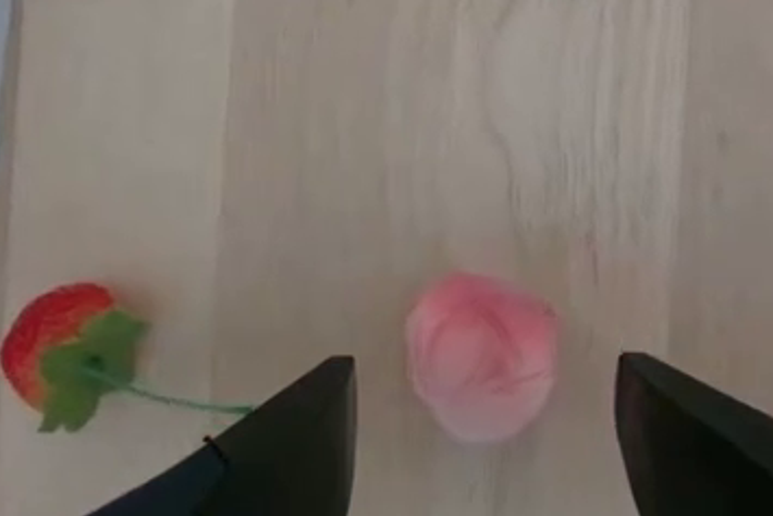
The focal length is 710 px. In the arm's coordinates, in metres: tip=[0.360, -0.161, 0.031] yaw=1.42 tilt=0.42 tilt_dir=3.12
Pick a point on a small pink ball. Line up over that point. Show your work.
Small pink ball: at (482, 351)
Going straight down, the gripper lands at: (478, 374)
Gap right in the image ~ 0.000 m
Gap up in the image ~ 0.004 m
Image right, in the arm's axes = (cos(yaw), sin(yaw)) = (cos(1.42), sin(1.42)) = (0.150, 0.989)
Image up, in the arm's axes = (-sin(yaw), cos(yaw)) = (-0.989, 0.150)
Move = gap right * image right + gap up * image up = 0.000 * (0.150, 0.989) + 0.004 * (-0.989, 0.150) = (-0.004, 0.001) m
Target = tip + move = (0.360, -0.161) + (-0.004, 0.001) = (0.356, -0.160) m
Length of the move = sqrt((-0.004)**2 + 0.001**2) = 0.004 m
Already lined up (within 0.02 m)? 0.004 < 0.02, so yes
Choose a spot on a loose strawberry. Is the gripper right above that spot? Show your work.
Loose strawberry: at (66, 351)
Going straight down, the gripper lands at: (478, 374)
Gap right in the image ~ -0.077 m
Gap up in the image ~ 0.003 m
Image right, in the arm's axes = (cos(yaw), sin(yaw)) = (cos(1.42), sin(1.42)) = (0.150, 0.989)
Image up, in the arm's axes = (-sin(yaw), cos(yaw)) = (-0.989, 0.150)
Move = gap right * image right + gap up * image up = -0.077 * (0.150, 0.989) + 0.003 * (-0.989, 0.150) = (-0.015, -0.076) m
Target = tip + move = (0.360, -0.161) + (-0.015, -0.076) = (0.345, -0.237) m
Length of the move = sqrt((-0.015)**2 + (-0.076)**2) = 0.077 m
Lined up (within 0.02 m)? 0.077 >= 0.02, so no
